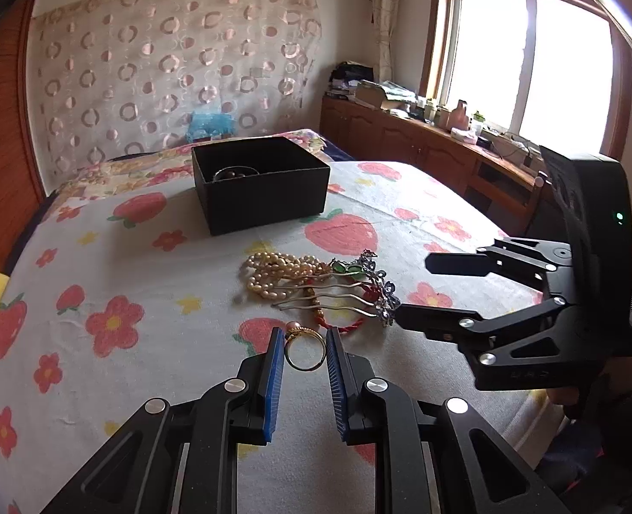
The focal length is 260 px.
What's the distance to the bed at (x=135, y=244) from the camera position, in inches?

8.7 in

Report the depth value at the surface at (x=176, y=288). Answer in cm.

18.7 cm

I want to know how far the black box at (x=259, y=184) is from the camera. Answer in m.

0.231 m

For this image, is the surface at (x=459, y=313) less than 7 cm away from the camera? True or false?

False

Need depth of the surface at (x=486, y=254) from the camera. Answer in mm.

168 mm

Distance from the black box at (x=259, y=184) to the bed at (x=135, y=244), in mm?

140 mm

